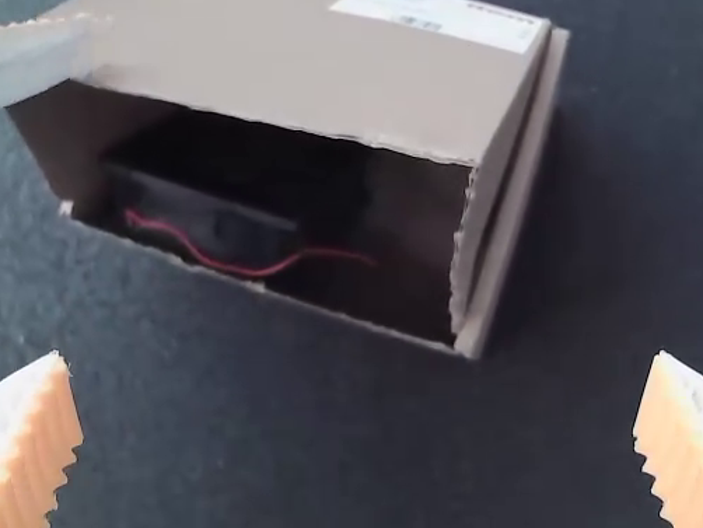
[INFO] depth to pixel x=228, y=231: 28.1 cm
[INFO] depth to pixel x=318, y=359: 36.1 cm
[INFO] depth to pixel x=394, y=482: 34.6 cm
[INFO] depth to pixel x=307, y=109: 19.9 cm
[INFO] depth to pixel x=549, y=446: 33.4 cm
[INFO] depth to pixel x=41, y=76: 21.3 cm
